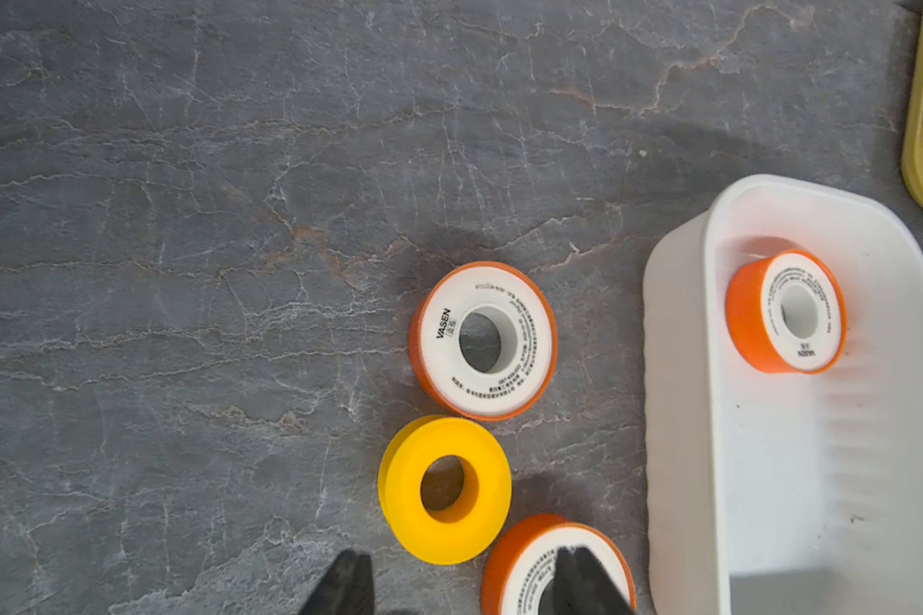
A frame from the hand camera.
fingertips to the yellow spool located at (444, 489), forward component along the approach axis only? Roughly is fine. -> 11 centimeters
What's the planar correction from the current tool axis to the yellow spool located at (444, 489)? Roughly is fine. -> 1 centimeter to the left and 10 centimeters down
